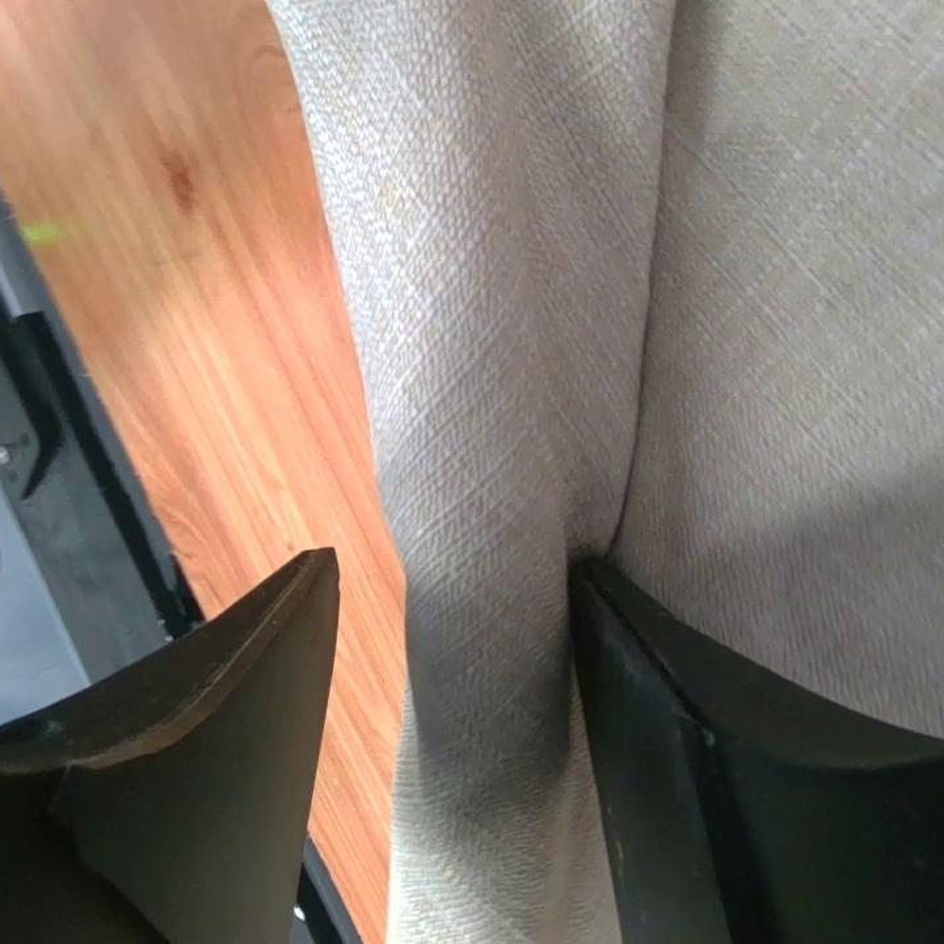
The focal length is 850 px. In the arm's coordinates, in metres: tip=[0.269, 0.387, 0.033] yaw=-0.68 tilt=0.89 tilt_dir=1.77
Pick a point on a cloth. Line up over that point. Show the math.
Cloth: at (825, 273)
Where the gripper would land: (530, 532)
Gap right in the picture ~ 0.050 m
Gap up in the picture ~ 0.054 m
Picture right, in the arm's axes = (cos(yaw), sin(yaw)) = (cos(-0.68), sin(-0.68)) = (0.778, -0.629)
Picture up, in the arm's axes = (-sin(yaw), cos(yaw)) = (0.629, 0.778)
Move = gap right * picture right + gap up * picture up = 0.050 * (0.778, -0.629) + 0.054 * (0.629, 0.778) = (0.073, 0.011) m
Goal = tip + move = (0.269, 0.387) + (0.073, 0.011) = (0.342, 0.398) m
Distance to move = sqrt(0.073**2 + 0.011**2) = 0.074 m
Lined up before moving (within 0.02 m)? 0.074 >= 0.02, so no
